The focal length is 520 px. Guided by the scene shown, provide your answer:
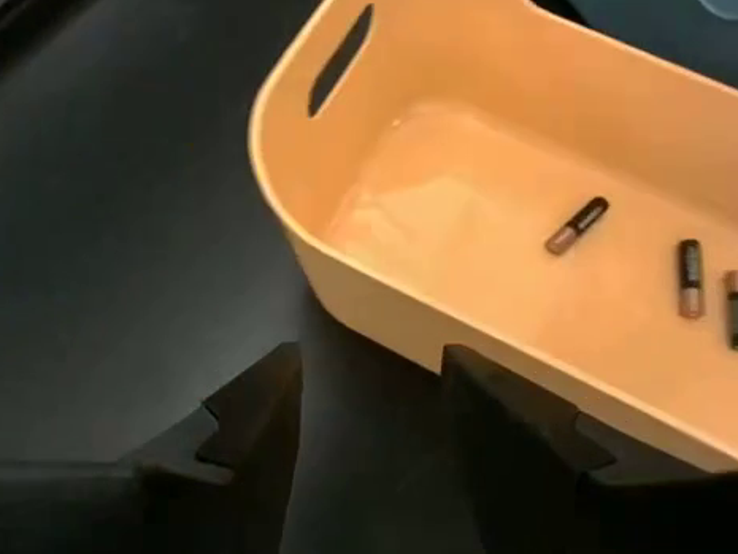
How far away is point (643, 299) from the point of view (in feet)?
0.903

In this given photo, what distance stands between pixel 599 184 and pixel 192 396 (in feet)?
0.814

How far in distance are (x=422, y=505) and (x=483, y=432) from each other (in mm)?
175

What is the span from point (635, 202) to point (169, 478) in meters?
0.309

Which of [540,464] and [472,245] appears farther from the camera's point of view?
[472,245]

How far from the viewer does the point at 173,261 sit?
0.932ft

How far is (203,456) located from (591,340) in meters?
0.243

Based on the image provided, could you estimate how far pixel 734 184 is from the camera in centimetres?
27.3

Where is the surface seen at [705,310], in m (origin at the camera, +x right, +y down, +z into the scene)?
(0.171, 0.017, 0.276)

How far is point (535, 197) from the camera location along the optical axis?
0.291 meters

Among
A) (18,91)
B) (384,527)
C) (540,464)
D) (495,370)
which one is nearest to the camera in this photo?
(540,464)

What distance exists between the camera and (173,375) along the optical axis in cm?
25.8

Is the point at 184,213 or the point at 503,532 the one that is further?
the point at 184,213

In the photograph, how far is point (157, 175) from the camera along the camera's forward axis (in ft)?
0.994

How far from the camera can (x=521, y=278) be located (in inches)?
10.70

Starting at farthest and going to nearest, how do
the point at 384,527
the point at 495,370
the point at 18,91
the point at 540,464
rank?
the point at 18,91 → the point at 384,527 → the point at 495,370 → the point at 540,464

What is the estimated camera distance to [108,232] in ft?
0.946

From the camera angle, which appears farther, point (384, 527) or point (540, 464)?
point (384, 527)

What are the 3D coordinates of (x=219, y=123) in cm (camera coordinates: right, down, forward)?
(-9.4, -9.7, 31.7)

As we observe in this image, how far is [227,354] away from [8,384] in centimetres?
11.1

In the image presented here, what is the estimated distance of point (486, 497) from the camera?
0.276 ft

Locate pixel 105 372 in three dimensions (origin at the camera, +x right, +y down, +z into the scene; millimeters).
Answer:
(-137, 49, 255)

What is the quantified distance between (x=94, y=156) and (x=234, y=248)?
112 mm
